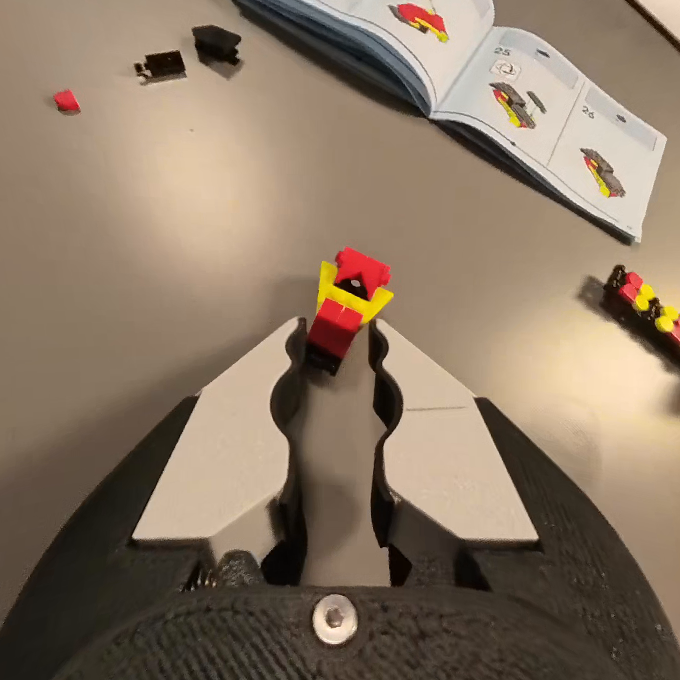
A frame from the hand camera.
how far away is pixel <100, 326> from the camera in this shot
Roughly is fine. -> 14 cm.
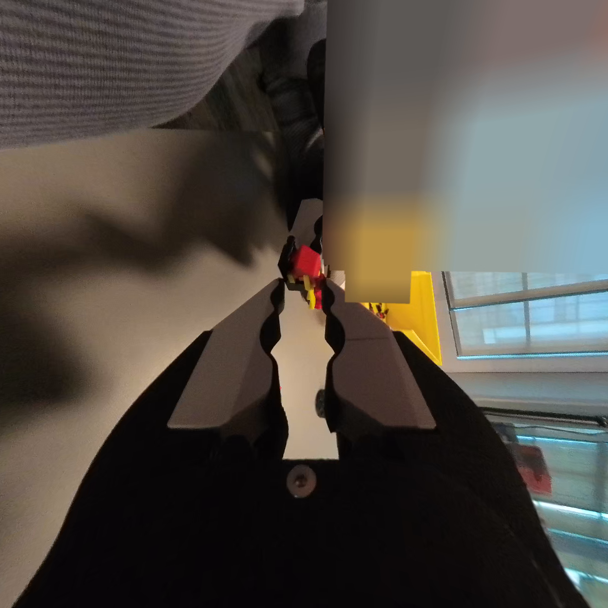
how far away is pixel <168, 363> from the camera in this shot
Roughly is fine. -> 16 cm.
